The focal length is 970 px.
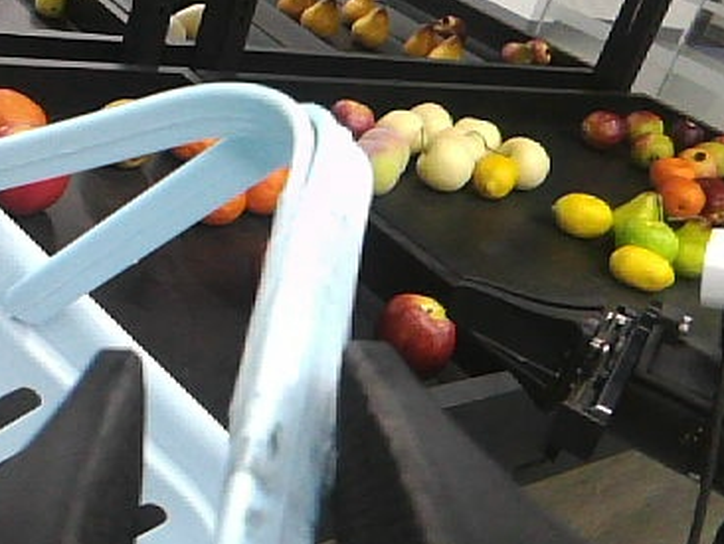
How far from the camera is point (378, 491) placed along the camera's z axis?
0.099 meters

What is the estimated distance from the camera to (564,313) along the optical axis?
51.1cm

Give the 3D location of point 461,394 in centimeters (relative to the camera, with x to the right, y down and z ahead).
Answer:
(8.2, 10.2, 85.5)

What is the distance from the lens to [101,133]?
0.674 feet

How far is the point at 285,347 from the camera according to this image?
0.134 meters

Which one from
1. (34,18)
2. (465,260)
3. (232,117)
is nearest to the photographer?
(232,117)

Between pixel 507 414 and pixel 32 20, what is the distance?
106.3cm

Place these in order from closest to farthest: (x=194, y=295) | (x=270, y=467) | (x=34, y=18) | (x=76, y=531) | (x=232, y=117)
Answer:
(x=76, y=531), (x=270, y=467), (x=232, y=117), (x=194, y=295), (x=34, y=18)

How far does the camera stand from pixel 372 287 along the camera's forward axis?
1.114m

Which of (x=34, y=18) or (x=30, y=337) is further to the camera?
(x=34, y=18)

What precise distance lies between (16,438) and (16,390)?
0.012 m

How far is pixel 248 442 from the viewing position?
0.405ft

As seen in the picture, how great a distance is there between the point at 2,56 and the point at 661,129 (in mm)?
1309

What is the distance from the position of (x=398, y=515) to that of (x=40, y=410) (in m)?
0.183

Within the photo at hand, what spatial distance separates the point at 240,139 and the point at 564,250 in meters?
1.260

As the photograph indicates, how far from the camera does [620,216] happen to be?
58.60 inches

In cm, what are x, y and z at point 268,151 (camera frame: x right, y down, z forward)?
(-1.9, -2.5, 20.3)

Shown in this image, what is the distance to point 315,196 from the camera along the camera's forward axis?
15.8 cm

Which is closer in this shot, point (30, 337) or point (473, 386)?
point (30, 337)

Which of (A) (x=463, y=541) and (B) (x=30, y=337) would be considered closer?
(A) (x=463, y=541)

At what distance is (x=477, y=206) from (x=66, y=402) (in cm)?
138.3

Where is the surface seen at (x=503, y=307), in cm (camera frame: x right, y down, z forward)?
(7.0, 1.7, 50.7)

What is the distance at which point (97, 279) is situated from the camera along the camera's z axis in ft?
0.764
